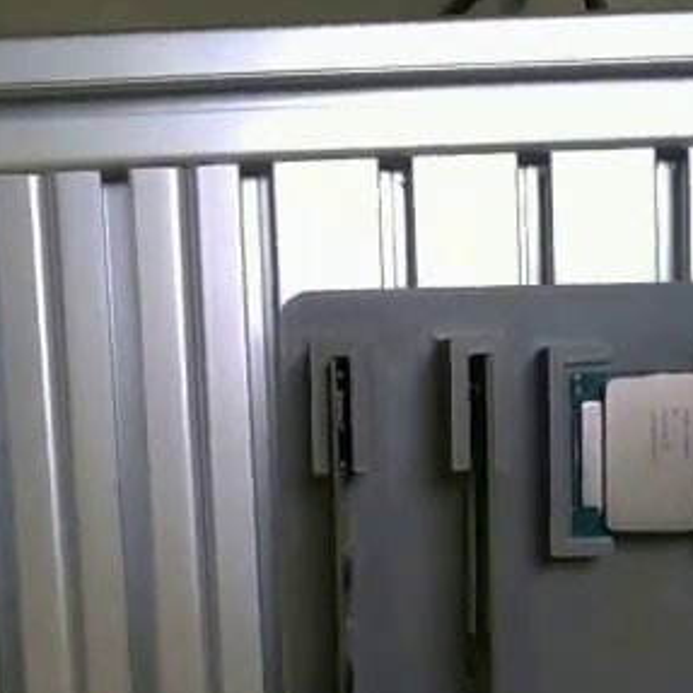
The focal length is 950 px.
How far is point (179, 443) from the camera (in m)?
0.278
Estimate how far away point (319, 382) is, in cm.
24.8
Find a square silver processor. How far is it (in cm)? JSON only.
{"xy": [672, 423], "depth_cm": 25.6}
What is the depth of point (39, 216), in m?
0.272
